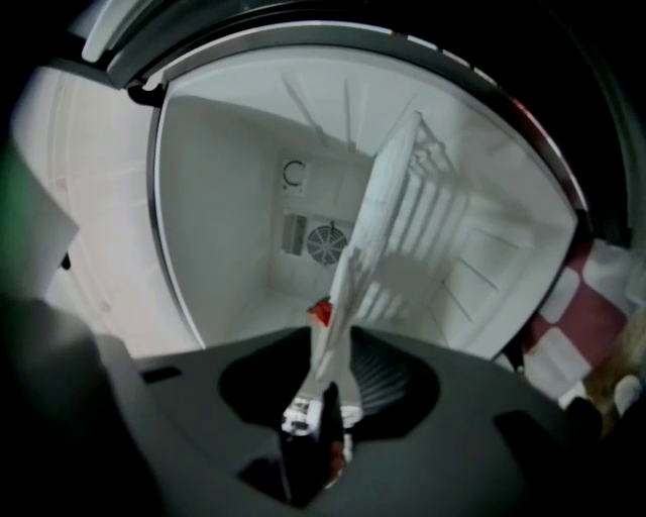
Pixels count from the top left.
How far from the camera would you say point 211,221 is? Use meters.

About 0.156 m from the camera.

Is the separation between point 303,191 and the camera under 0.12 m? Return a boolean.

false

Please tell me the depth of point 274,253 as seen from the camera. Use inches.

It's 12.9 in away.

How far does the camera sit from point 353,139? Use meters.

0.153 m.

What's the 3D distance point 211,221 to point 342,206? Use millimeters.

About 207 mm apart.

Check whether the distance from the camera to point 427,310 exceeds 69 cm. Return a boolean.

false

